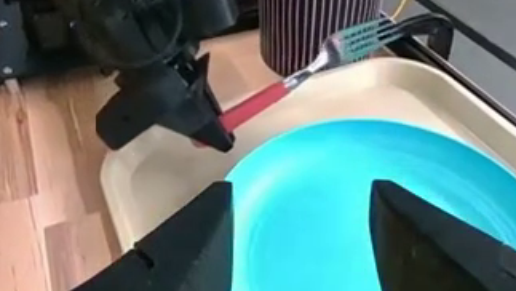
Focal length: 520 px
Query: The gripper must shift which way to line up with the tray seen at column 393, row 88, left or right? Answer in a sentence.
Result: In the photo, the tray is found to the right of the gripper.
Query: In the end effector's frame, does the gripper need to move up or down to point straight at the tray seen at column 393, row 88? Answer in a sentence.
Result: To aim directly at the tray seen at column 393, row 88, the end effector must shift, in its own frame, down.
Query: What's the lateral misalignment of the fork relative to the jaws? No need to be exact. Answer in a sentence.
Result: Seen from the wrist camera, the fork is offset from the fingertips by 10 centimetres right.
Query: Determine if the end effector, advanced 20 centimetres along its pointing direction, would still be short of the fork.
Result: yes
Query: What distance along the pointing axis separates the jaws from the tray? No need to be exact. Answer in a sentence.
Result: The along-axis distance from the fingertips to the tray works out to 41 centimetres.
